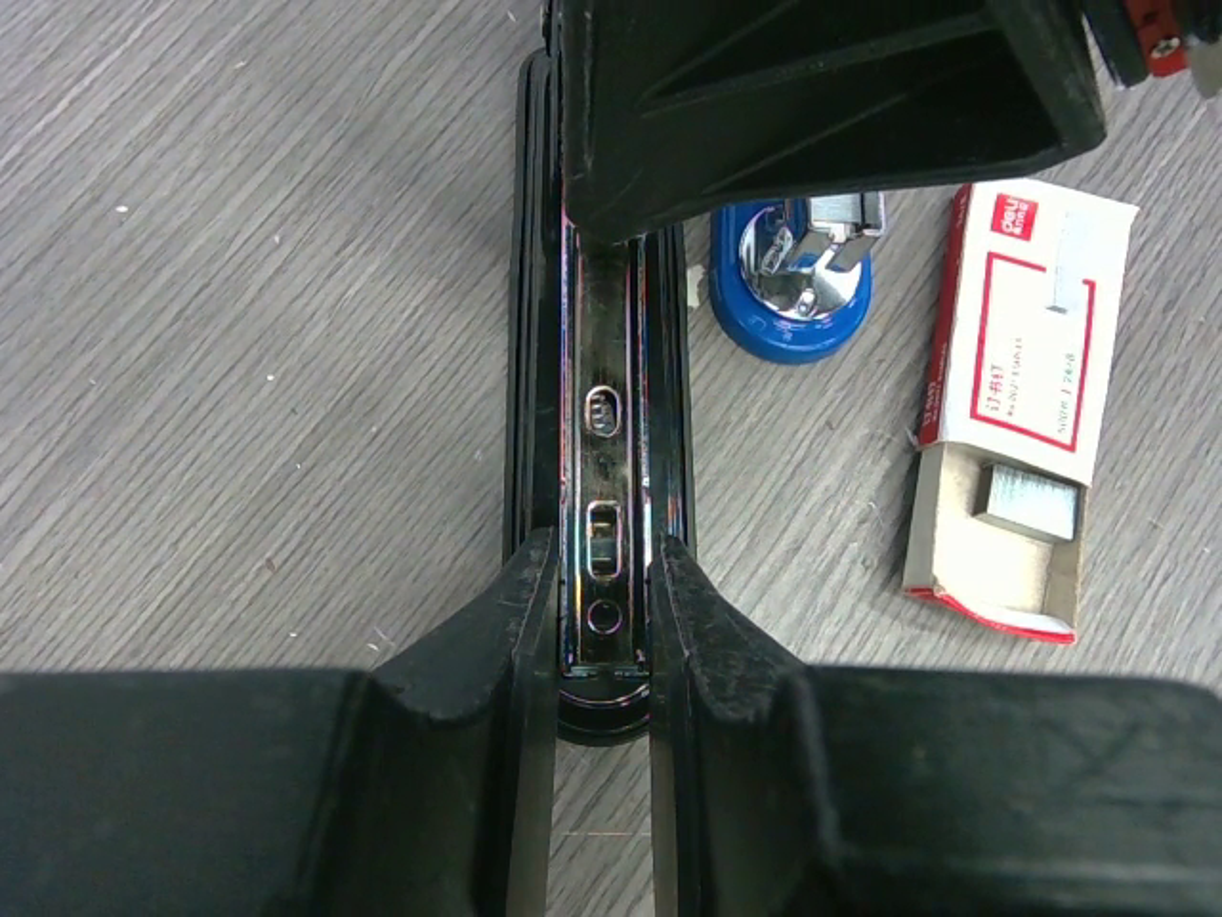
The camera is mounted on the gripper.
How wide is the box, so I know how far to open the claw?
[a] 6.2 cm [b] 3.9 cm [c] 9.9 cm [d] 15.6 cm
b
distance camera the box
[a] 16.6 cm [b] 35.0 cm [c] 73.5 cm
a
